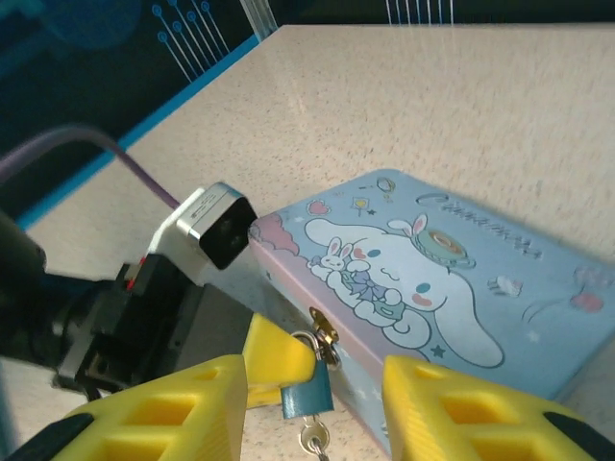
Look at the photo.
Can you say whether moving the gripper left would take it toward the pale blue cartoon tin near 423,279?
No

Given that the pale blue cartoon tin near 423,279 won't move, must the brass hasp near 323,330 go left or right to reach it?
Right

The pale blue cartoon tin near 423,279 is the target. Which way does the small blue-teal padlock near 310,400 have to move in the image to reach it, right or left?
Right

